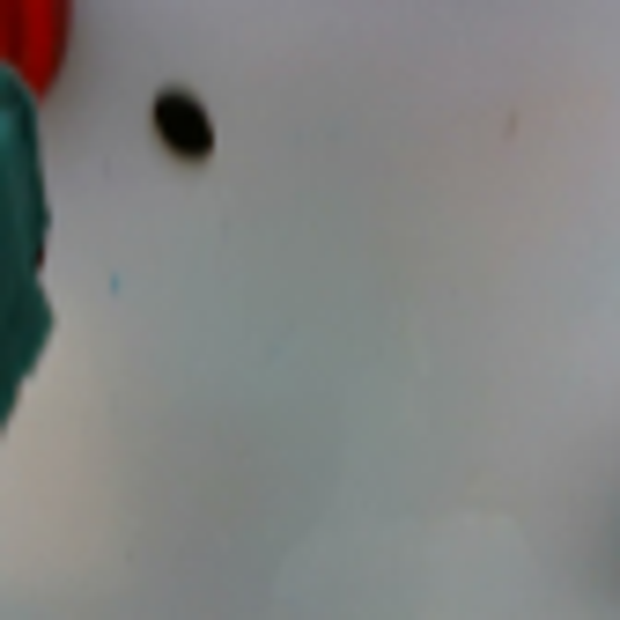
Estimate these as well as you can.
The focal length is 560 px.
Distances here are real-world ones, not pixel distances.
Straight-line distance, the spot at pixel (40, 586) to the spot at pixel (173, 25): 0.356 meters.
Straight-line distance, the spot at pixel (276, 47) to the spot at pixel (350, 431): 0.195 meters.
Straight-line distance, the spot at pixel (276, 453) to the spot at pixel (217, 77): 0.194 meters.
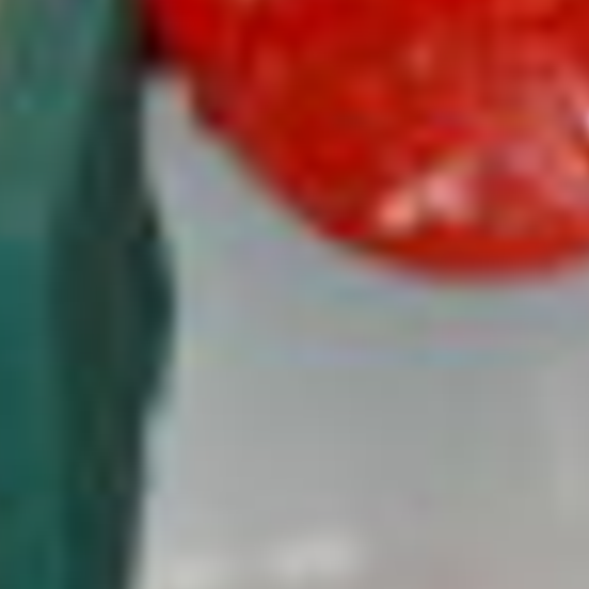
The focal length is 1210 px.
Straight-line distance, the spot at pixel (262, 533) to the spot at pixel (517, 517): 0.057 meters.
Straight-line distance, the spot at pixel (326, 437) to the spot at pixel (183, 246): 0.053 meters.
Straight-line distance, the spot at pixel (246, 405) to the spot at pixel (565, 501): 0.074 meters.
